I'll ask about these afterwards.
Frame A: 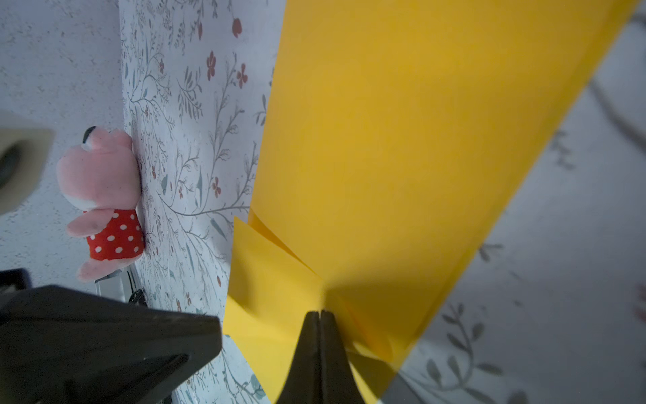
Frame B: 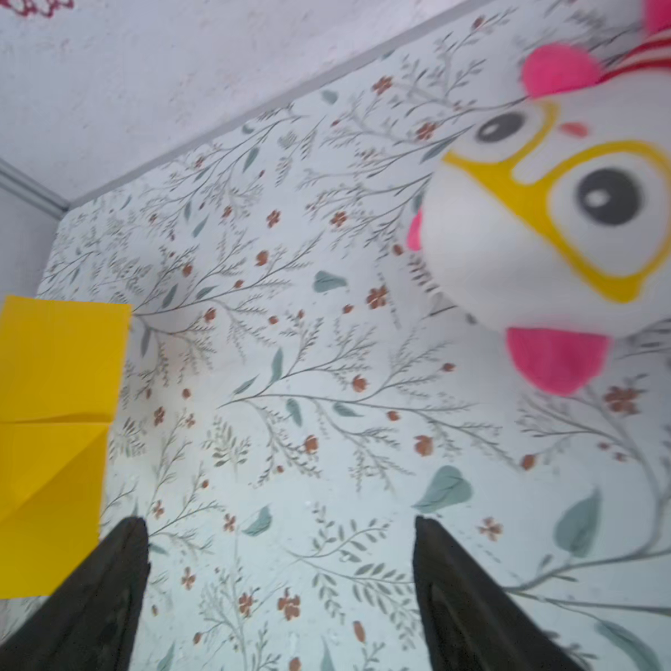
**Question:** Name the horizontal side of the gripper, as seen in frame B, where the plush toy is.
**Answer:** right

